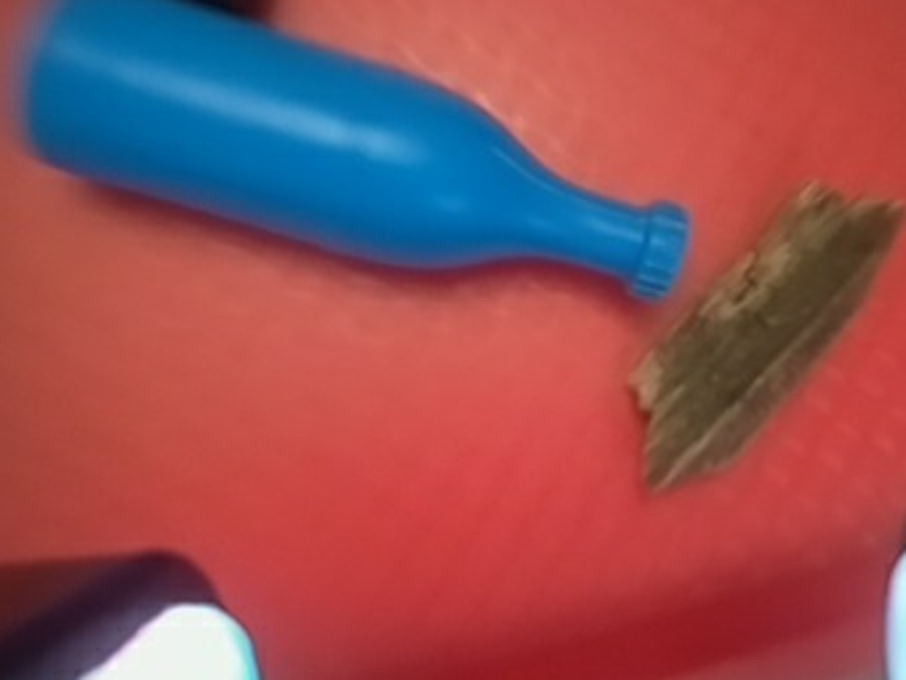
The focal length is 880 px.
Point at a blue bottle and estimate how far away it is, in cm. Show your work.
Location: (158, 97)
Edge pixels: (28, 56), (681, 261)
Apparent span = √((681 − 28)² + (261 − 56)²) = 684 px
Physical span ≈ 13.1 cm
Depth = focal length × physical span / apparent span = 880 × 13.1 / 684 = 16.9 cm
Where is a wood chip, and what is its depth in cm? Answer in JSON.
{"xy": [744, 350], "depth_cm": 19.8}
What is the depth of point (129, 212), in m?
0.185
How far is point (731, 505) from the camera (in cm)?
20.1
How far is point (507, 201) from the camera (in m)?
0.174
